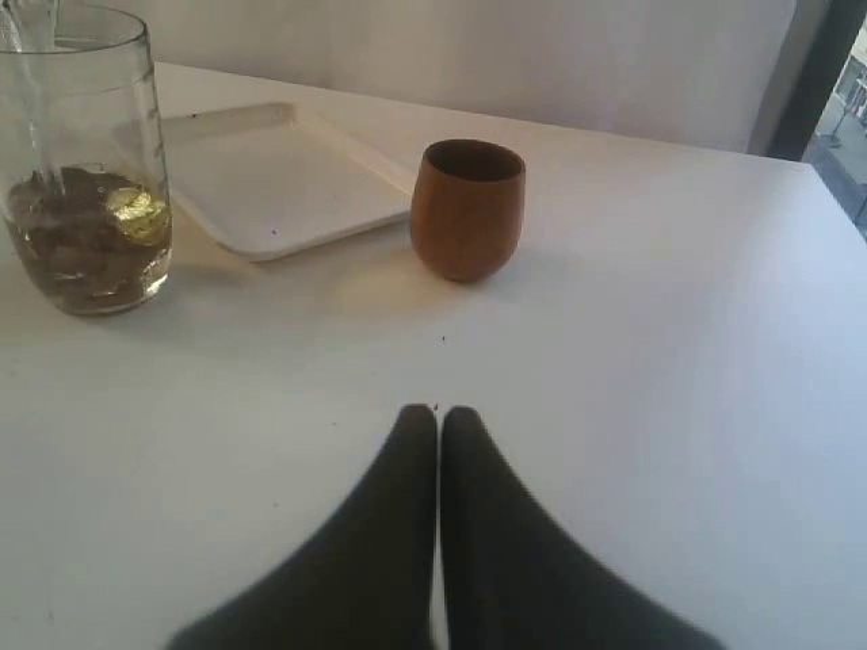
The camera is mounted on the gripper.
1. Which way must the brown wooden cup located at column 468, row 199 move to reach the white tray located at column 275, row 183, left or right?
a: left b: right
a
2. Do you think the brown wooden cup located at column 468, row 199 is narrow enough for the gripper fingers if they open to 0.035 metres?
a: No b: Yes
a
